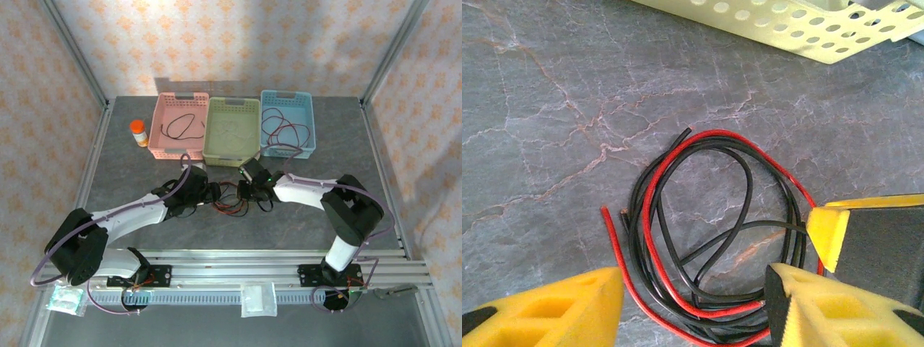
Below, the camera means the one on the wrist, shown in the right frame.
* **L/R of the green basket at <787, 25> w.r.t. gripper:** right
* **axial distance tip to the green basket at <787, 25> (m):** 0.131
